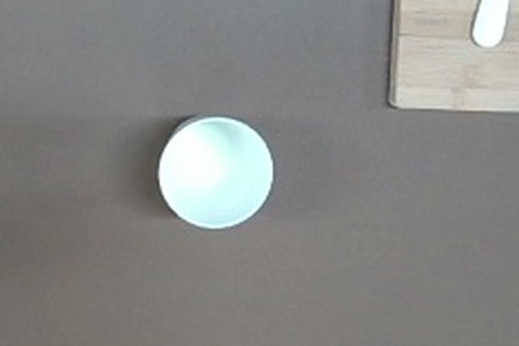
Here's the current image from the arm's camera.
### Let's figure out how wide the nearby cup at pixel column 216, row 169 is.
79 mm

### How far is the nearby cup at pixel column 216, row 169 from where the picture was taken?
591 mm

